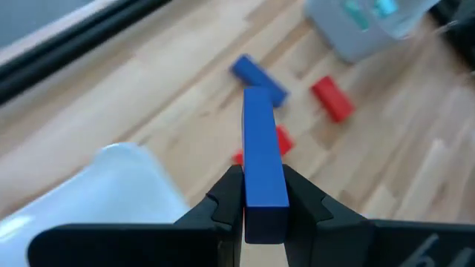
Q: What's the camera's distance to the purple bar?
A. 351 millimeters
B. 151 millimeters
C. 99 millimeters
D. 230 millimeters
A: C.
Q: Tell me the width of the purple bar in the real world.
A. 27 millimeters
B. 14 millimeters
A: B.
